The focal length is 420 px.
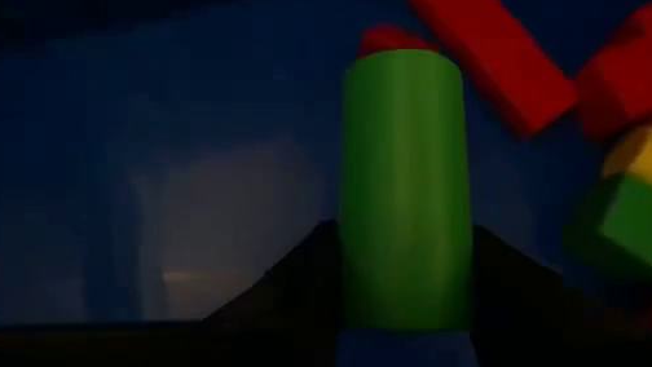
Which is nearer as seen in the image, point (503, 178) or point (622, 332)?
point (622, 332)

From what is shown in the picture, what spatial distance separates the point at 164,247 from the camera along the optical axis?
165mm

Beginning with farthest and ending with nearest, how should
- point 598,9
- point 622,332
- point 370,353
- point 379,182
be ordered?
point 598,9 > point 370,353 > point 379,182 > point 622,332

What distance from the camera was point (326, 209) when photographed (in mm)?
170

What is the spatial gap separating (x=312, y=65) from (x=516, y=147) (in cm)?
9.9

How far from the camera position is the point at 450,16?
0.590 ft

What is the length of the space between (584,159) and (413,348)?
0.369 ft

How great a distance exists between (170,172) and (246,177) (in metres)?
0.030

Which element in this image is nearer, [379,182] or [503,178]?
[379,182]

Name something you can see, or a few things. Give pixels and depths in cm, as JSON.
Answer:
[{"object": "green block", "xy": [404, 188], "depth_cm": 8.3}]

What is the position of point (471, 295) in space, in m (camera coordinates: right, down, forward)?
(0.030, 0.023, 0.085)

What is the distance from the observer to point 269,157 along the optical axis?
0.176m

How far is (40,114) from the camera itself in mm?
178

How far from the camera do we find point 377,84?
9.1 centimetres

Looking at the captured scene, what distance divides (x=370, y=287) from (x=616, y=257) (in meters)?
0.118

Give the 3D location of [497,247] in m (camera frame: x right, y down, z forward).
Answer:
(0.036, 0.013, 0.085)

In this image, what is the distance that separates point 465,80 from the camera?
19.0cm

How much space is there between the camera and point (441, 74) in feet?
0.301
